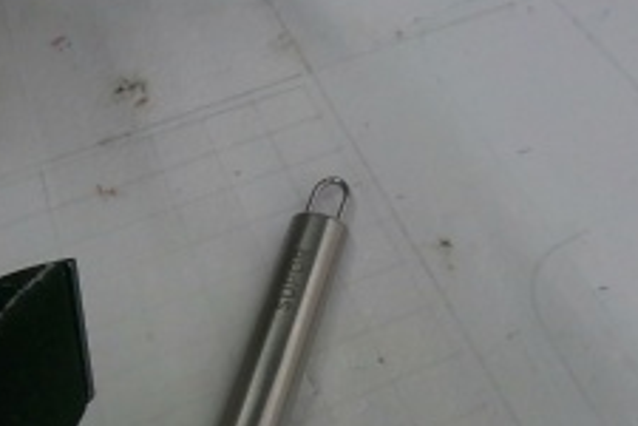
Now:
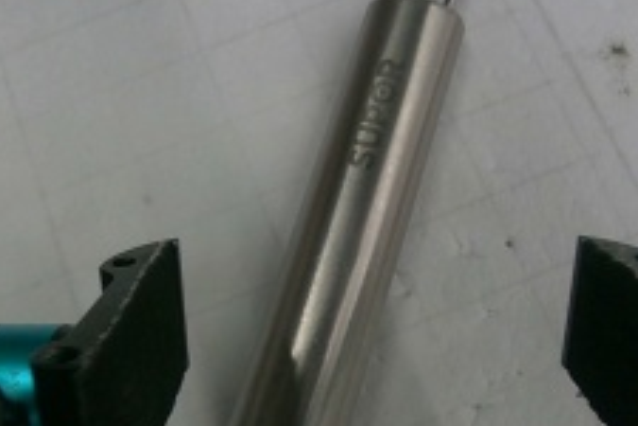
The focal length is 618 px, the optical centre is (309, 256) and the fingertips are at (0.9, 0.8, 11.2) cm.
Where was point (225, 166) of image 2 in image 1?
[201, 314]
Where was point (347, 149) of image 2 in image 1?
[276, 300]
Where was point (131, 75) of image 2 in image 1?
[144, 259]
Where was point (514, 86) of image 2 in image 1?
[383, 265]
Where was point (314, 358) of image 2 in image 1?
[253, 422]
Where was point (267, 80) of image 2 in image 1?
[230, 262]
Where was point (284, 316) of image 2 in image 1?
[234, 399]
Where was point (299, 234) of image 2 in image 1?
[245, 350]
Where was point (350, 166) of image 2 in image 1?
[277, 309]
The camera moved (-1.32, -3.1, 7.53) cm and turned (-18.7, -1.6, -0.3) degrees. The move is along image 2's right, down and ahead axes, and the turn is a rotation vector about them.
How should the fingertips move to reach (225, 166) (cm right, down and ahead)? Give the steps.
Match in image 1: (201, 314)
Lens distortion: small
With the camera's turn undone = (201, 314) rotated by (18.7, 1.6, 0.3) degrees = (217, 109)
Parallax in y = 109 - 166 = -57 px
Pixels from centre = 109 - 256 = -147 px
Depth = (focal length * move down - pixels from centre * move ahead) / parallax = (618 * (-3.1) - (-147) * 7.53) / (-57) = (-1915.8 - (-1106.91)) / (-57) = -808.89 / (-57) = 14.2 cm
Right of the camera = (x - centre x) * depth / focal length = (225 - 309) * 14.2 / 618 = -1.9 cm
Down from the camera = (y - centre y) * depth / focal length = (166 - 256) * 14.2 / 618 = -2.1 cm
Offset = (right, down, depth) - fingertips = (-1.9, -2.1, 14.2) - (0.9, 0.8, 11.2) = (-2.8, -2.9, 3.0) cm
Between the fingers? no
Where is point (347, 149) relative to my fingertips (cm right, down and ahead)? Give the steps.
Match in image 1: (276, 300)
Lens distortion: small
With the camera's turn undone = (276, 300) rotated by (18.7, 1.6, 0.3) degrees = (293, 95)
Parallax in x = 293 - 347 = -54 px
Pixels from centre = 293 - 309 = -16 px
Depth = (focal length * move right - pixels from centre * move ahead) / parallax = (618 * (-1.32) - (-16) * 7.53) / (-54) = (-815.76 - (-120.48)) / (-54) = -695.28 / (-54) = 12.9 cm
Right of the camera = (x - centre x) * depth / focal length = (347 - 309) * 12.9 / 618 = 0.8 cm
Down from the camera = (y - centre y) * depth / focal length = (149 - 256) * 12.9 / 618 = -2.2 cm
Offset = (right, down, depth) - fingertips = (0.8, -2.2, 12.9) - (0.9, 0.8, 11.2) = (-0.1, -3.0, 1.7) cm
Between the fingers? no
